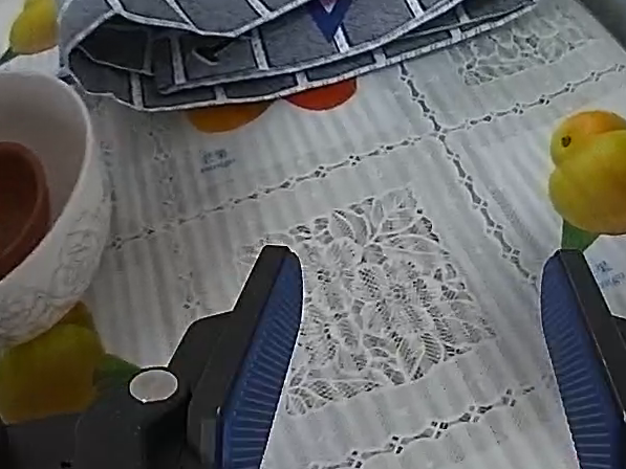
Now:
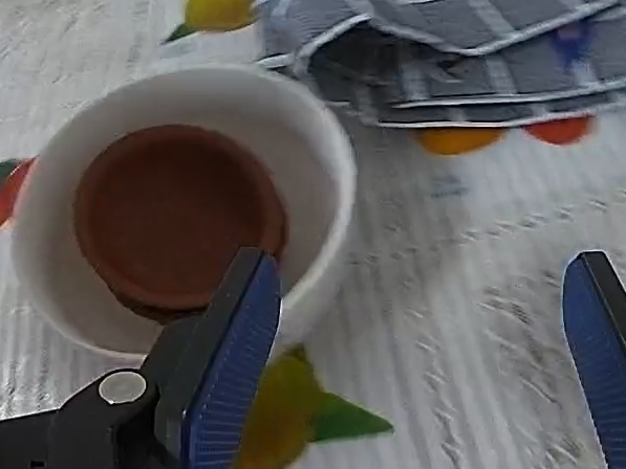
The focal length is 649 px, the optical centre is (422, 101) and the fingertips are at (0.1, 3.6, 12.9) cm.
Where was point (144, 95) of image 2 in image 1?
out of view
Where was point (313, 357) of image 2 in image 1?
[97, 324]
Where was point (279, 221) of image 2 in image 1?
[43, 200]
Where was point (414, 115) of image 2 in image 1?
[180, 98]
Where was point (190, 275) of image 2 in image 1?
out of view
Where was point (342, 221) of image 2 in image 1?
[74, 188]
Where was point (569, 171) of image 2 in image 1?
[330, 131]
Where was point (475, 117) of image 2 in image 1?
[238, 93]
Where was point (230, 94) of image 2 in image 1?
[5, 98]
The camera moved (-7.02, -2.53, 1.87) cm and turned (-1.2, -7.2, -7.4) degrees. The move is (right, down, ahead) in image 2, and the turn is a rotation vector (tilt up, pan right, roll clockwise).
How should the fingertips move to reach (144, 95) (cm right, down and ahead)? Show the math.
Same point in image 1: out of view, so can't triangulate
Estimated depth ≈ 23.9 cm
Right of the camera ≈ -11.0 cm
Down from the camera ≈ -0.2 cm
Offset = (right, down, depth) − fingertips = (-11.0, -0.2, 23.9) − (0.1, 3.6, 12.9) = (-11.1, -3.8, 11.0) cm
Would closing now pinch that exact spot? no
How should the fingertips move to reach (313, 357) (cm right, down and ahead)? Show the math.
Same point in image 1: (97, 324)
Lens distortion: too large to triangulate
Estimated depth ≈ 22.1 cm
Right of the camera ≈ -4.0 cm
Down from the camera ≈ 9.4 cm
Offset = (right, down, depth) − fingertips = (-4.0, 9.4, 22.1) − (0.1, 3.6, 12.9) = (-4.1, 5.8, 9.2) cm
Would closing now pinch that exact spot? no
